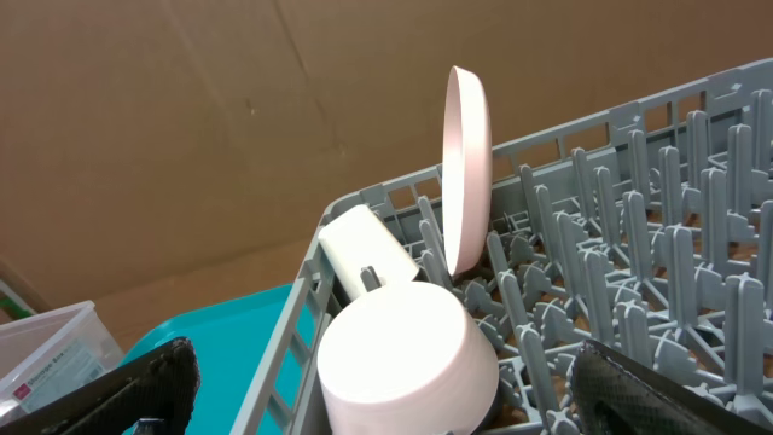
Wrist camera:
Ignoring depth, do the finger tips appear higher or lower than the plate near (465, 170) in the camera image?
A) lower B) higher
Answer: A
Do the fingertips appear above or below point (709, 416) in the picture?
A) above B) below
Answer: A
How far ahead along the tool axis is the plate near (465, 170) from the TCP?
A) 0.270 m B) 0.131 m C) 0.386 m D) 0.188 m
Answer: D
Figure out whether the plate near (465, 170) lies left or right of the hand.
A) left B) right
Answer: B
